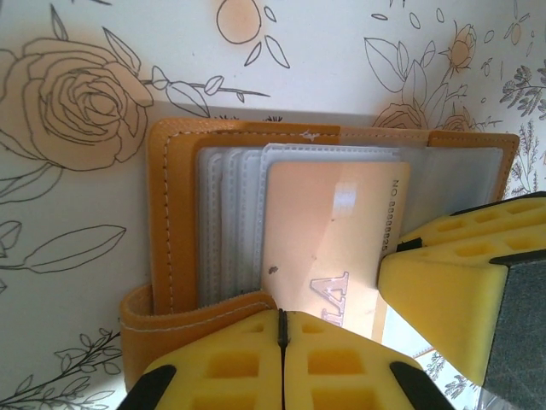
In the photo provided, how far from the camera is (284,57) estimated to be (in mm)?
92

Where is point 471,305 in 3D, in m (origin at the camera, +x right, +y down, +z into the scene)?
(0.052, 0.026, 0.087)

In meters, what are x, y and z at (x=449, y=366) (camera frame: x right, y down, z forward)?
(0.109, 0.101, 0.207)

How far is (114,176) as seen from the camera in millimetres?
75

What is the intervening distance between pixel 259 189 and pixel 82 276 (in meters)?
0.046

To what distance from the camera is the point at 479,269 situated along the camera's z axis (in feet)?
0.279

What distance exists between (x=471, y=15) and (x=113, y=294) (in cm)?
16.6

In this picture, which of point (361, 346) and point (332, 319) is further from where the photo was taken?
point (332, 319)

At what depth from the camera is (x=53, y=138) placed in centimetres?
6.7

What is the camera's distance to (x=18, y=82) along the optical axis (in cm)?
6.2

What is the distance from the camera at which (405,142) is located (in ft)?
0.386

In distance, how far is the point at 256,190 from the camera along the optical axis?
8.4 centimetres

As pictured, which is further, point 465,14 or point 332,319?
point 465,14

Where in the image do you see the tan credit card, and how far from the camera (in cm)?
(328, 231), 9.9 cm

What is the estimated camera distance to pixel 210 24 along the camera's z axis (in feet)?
0.259

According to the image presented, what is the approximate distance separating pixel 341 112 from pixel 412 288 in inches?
2.39

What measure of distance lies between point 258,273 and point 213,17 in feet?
0.214

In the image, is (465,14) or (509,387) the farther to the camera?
(465,14)
